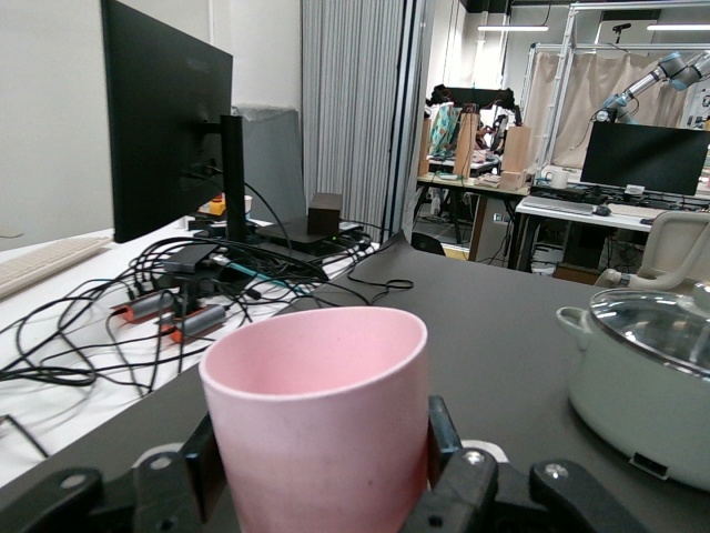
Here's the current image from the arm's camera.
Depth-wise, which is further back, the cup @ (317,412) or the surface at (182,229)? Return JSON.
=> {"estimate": "surface at (182,229)"}
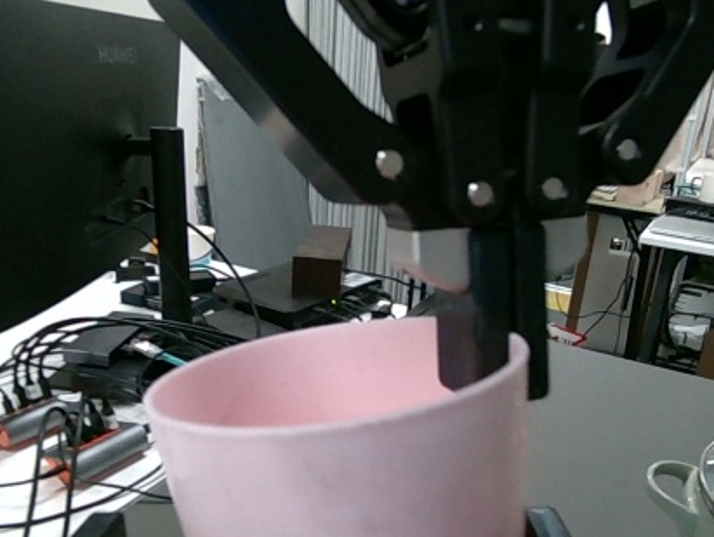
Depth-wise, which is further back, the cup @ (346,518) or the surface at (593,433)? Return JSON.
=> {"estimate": "surface at (593,433)"}
